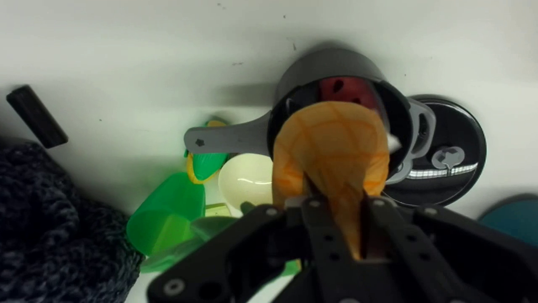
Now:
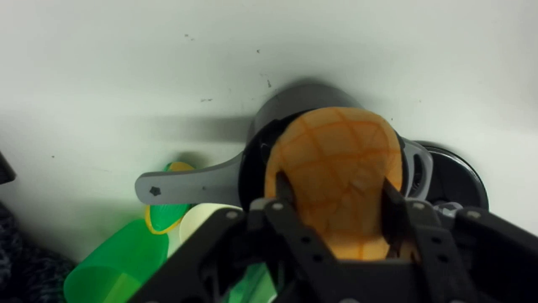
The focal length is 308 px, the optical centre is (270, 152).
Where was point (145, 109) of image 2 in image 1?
[181, 74]
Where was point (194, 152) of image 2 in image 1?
[226, 111]
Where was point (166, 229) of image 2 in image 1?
[207, 179]
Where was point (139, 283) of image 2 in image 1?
[188, 222]
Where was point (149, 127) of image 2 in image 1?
[185, 90]
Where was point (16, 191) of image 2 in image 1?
[68, 151]
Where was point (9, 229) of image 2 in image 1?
[67, 184]
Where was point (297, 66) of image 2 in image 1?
[320, 29]
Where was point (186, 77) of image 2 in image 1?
[218, 43]
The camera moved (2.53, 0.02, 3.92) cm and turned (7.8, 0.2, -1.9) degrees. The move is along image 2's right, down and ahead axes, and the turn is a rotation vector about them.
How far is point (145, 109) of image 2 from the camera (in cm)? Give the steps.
In image 1: (181, 74)
Lens distortion: small
With the camera's turn undone = (181, 74) rotated by (-7.8, -0.2, 1.9) degrees = (184, 115)
Disparity in x = 184 − 145 = 39 px
Pixels from centre = 184 − 270 = -86 px
Depth = (focal length × move right − pixels from centre × move ahead) / disparity = (308 × 2.53 − (-86) × 3.92) / 39 = (779.24 − (-337.12)) / 39 = 1116.36 / 39 = 28.6 cm
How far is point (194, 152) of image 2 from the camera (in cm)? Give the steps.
In image 1: (226, 111)
Lens distortion: small
With the camera's turn undone = (226, 111) rotated by (-7.8, -0.2, 1.9) degrees = (226, 152)
Disparity in x = 226 − 194 = 32 px
Pixels from centre = 226 − 270 = -44 px
Depth = (focal length × move right − pixels from centre × move ahead) / disparity = (308 × 2.53 − (-44) × 3.92) / 32 = (779.24 − (-172.48)) / 32 = 951.72 / 32 = 29.7 cm
